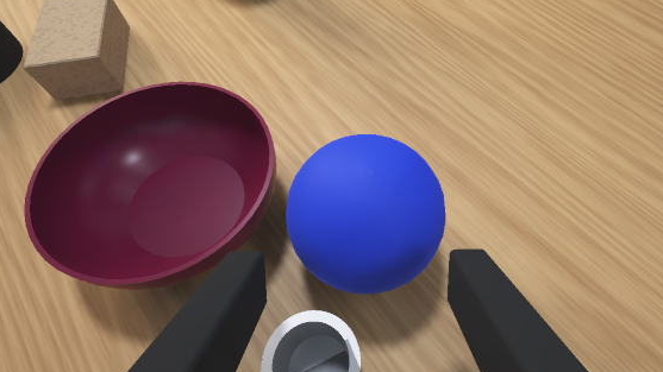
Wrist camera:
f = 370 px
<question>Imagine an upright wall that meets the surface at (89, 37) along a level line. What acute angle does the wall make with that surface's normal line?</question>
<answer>0°</answer>
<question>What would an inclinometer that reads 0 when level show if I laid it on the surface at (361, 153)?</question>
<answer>16°</answer>
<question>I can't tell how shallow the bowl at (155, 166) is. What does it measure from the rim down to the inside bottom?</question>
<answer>35 mm</answer>
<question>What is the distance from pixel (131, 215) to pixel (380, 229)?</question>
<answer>137 mm</answer>
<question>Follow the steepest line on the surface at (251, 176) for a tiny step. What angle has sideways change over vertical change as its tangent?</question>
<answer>51°</answer>
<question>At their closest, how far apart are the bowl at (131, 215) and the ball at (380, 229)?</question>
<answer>9 mm</answer>
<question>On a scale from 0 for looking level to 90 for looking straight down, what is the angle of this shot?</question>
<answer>60°</answer>
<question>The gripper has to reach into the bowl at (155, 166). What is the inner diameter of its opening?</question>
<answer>98 mm</answer>
